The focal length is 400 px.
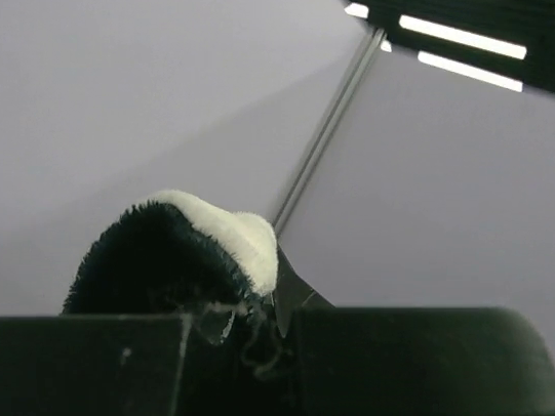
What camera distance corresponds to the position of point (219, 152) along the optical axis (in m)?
0.714

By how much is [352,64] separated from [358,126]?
0.484 ft

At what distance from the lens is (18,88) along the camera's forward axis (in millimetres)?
437

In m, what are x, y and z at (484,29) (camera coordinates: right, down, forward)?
(1.201, -1.038, 2.327)

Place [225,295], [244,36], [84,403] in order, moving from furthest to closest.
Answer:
1. [244,36]
2. [225,295]
3. [84,403]

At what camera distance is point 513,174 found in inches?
29.16

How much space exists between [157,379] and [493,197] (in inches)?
32.48

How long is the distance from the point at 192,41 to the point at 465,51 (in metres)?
2.377

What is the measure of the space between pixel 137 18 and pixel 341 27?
477 mm

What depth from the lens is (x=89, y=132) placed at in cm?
52.1

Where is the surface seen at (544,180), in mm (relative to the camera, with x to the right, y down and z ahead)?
(469, -48, 713)

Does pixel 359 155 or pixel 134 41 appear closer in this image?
pixel 134 41

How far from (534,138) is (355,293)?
44.3 cm

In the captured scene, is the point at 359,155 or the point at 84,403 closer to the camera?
the point at 84,403

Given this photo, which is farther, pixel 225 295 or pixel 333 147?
pixel 333 147

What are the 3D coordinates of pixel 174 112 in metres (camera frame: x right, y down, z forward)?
(-0.157, -0.147, 0.609)

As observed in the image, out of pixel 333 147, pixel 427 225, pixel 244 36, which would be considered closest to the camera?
pixel 244 36

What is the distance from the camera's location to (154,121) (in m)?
0.588

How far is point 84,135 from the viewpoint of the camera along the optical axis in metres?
0.516

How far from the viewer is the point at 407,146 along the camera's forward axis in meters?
0.857

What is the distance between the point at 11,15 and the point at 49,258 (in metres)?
0.311

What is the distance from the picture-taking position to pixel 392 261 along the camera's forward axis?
2.666ft

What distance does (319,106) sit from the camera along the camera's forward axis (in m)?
0.894
